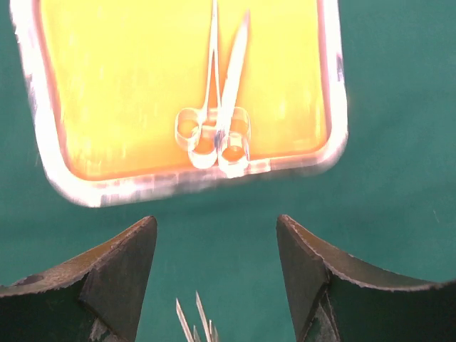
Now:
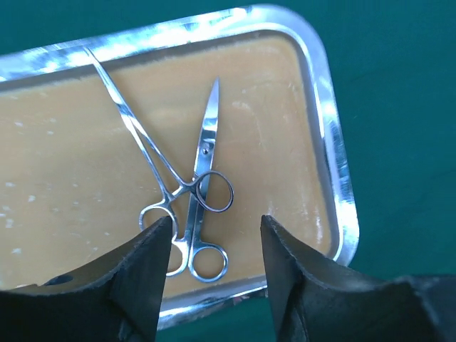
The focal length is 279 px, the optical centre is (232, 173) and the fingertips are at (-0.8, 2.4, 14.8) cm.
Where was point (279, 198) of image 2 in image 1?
[289, 95]
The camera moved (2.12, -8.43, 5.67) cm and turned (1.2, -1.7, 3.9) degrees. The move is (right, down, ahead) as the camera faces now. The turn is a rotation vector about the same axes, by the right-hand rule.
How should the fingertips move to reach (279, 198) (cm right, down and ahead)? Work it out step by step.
Same point in image 1: (289, 95)
Lens distortion: small
With the camera's turn undone = (289, 95) rotated by (-1.2, 1.7, -3.9) degrees = (292, 97)
Shift in y = 97 - 198 = -101 px
Pixels from centre = 97 - 173 = -76 px
Depth = (focal length * move down - pixels from centre * move ahead) / shift = (279 * (-8.43) - (-76) * 5.67) / (-101) = (-2351.97 - (-430.92)) / (-101) = -1921.05 / (-101) = 19.0 cm
Right of the camera = (x - centre x) * depth / focal length = (279 - 232) * 19.0 / 279 = 3.2 cm
Down from the camera = (y - centre y) * depth / focal length = (198 - 173) * 19.0 / 279 = 1.7 cm
Offset = (right, down, depth) - fingertips = (3.2, 1.7, 19.0) - (-0.8, 2.4, 14.8) = (4.0, -0.7, 4.2) cm
If I closed now, would that point be between the fingertips? no
